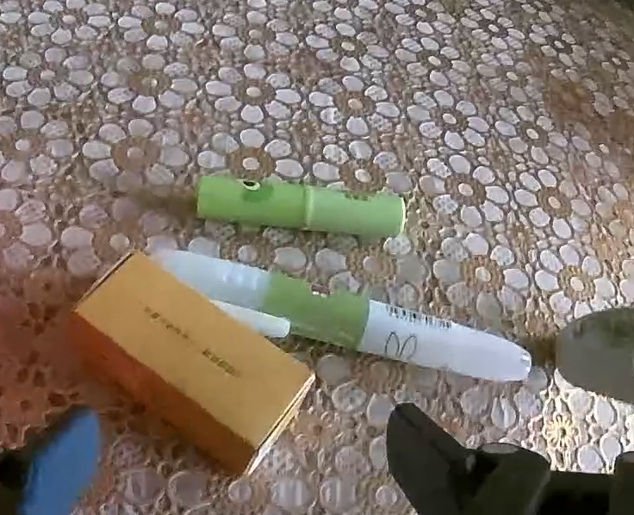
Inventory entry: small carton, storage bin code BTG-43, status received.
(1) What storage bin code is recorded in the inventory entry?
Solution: The recorded storage bin code is BTG-43.
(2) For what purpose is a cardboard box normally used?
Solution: A cardboard box is normally used to hold and protect items during storage or transport.
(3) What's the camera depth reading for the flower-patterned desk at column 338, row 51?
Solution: ~325 mm
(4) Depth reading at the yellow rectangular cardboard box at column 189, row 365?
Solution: ~181 mm
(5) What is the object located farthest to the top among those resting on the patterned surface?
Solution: It is a green cylindrical object resembling a tube or a marker cap.
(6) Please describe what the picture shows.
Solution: The picture shows a small cardboard box, a white and green pen-shaped object and a green cylindrical object on a floral-patterned surface, with parts of a gripper visible at the lower edge.
